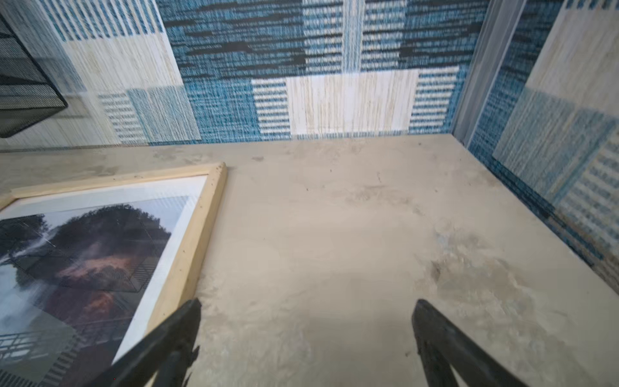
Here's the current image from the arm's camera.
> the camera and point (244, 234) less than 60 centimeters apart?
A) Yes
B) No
A
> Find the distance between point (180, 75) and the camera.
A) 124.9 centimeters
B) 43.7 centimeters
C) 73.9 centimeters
B
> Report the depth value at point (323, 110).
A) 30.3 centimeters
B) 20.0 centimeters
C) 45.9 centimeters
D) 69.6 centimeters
C
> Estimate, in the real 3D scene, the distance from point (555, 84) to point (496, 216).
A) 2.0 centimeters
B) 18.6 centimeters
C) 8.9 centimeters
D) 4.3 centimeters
B
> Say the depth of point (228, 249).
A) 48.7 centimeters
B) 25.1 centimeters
B
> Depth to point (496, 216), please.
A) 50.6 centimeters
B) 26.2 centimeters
B
